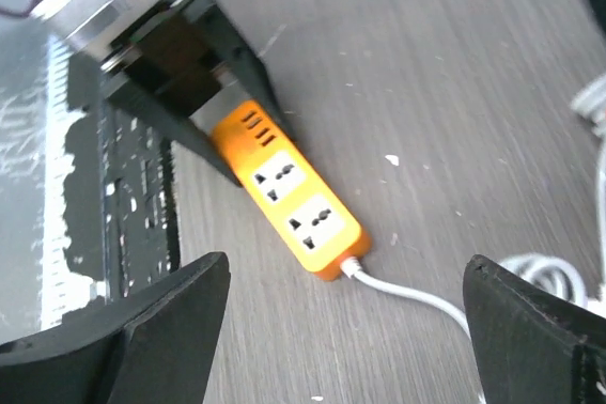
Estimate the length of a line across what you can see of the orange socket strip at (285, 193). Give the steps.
True size ≈ 4.9 cm
Edges: (263, 212), (314, 170)
Size in the image = √((314 - 263)² + (212 - 170)²) = 66 px
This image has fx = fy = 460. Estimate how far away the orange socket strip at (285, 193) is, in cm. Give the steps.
Distance = focal length · true size / size in the image = 460 · 4.9 / 66 = 34.2 cm
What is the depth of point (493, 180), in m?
0.339
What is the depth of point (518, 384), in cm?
10.1
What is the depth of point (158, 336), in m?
0.098
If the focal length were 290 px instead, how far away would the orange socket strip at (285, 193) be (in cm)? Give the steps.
Distance = focal length · true size / size in the image = 290 · 4.9 / 66 = 21.5 cm
